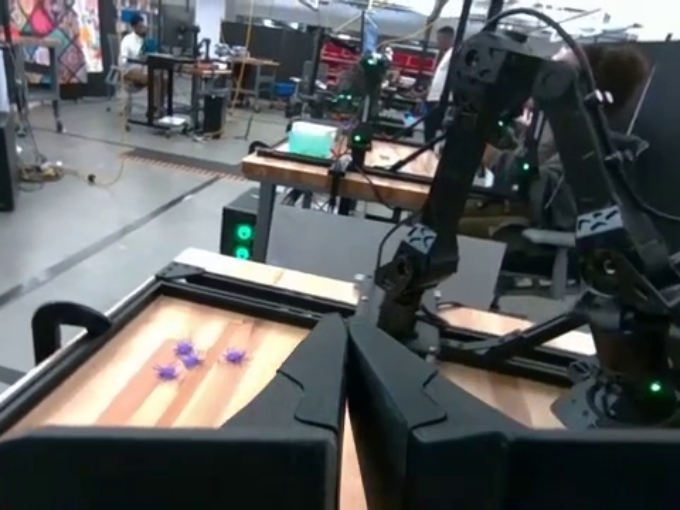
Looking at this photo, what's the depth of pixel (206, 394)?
52 cm

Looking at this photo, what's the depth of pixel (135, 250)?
273 cm

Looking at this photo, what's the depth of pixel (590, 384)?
49 cm

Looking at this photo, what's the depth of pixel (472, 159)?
56 cm

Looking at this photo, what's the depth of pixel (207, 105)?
555 cm

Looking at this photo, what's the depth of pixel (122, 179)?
392 cm

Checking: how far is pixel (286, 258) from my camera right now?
167 cm

